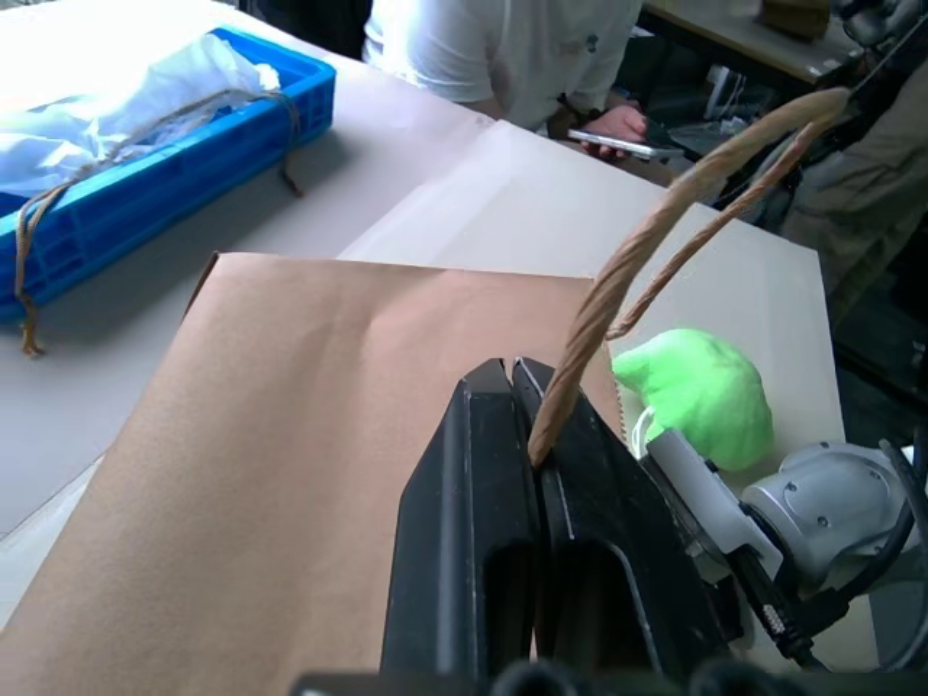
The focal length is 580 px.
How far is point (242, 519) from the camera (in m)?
0.139
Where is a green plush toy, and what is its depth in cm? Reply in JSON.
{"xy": [701, 387], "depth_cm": 31.9}
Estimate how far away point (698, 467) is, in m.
0.257
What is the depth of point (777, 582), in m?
0.229
